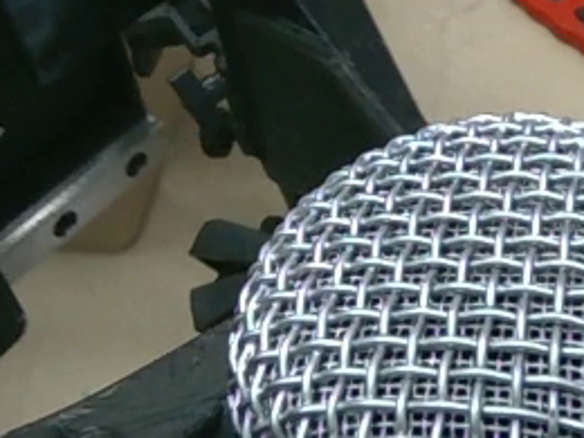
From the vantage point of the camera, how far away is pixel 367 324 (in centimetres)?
7.6

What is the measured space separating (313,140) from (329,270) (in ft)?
0.433

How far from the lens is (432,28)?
0.625 metres

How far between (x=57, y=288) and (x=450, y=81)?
0.823ft

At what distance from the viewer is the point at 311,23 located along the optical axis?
0.620 feet

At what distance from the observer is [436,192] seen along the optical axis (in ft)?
0.263

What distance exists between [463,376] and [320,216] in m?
0.020

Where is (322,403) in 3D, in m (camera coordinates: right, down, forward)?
(0.003, 0.014, 0.076)

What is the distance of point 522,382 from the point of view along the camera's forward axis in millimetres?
70

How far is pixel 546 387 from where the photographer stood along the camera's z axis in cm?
6.9

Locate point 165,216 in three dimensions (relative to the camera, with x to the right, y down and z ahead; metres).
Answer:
(-0.068, -0.003, 0.597)

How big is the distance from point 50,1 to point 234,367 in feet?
0.380

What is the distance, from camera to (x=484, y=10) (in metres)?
0.623

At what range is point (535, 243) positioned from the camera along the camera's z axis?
7.4 cm

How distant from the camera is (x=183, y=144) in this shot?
0.622 metres

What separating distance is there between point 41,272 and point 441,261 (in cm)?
54.4

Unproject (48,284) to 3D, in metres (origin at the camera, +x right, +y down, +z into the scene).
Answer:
(-0.128, 0.034, 0.595)
